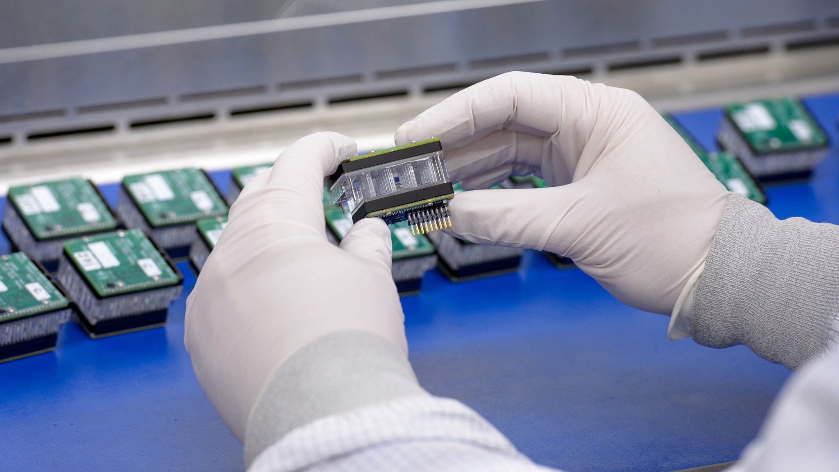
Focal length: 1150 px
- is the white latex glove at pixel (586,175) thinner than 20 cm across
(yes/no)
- yes
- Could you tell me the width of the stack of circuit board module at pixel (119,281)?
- 6.1 cm
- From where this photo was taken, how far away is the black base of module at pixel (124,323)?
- 63.4 cm
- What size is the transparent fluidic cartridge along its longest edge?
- 6.0 cm
